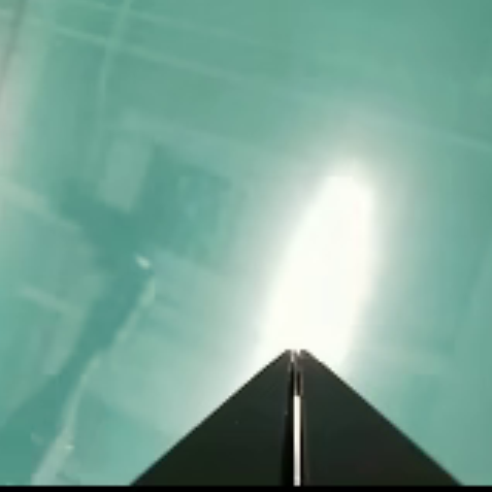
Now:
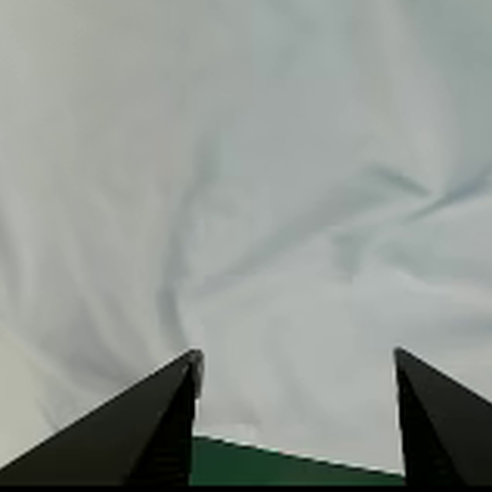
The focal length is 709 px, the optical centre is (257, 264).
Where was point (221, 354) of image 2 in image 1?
hidden
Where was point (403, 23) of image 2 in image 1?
[406, 226]
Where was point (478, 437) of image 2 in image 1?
on the gripper
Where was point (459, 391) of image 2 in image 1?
on the gripper
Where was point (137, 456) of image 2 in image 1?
on the gripper
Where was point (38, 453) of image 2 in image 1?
on the gripper
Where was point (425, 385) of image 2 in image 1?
on the gripper
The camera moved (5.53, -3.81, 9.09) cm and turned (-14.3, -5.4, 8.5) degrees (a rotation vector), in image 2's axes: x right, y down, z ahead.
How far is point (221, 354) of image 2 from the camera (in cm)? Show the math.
In image 1: hidden, so can't triangulate
Estimated depth ≈ 42.8 cm
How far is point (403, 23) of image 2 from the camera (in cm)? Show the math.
In image 1: (406, 226)
Lens distortion: small
Without the rotation = (406, 226) rotated by (14.3, 5.4, -8.5) degrees = (465, 10)
Disparity in x = 465 - 403 = 62 px
Pixels from centre = 465 - 257 = 208 px
Depth = (focal length · move right - pixels from centre · move ahead) / disparity = (709 · 5.53 - 208 · 9.09) / 62 = (3920.77 - 1890.72) / 62 = 2030.05 / 62 = 32.7 cm
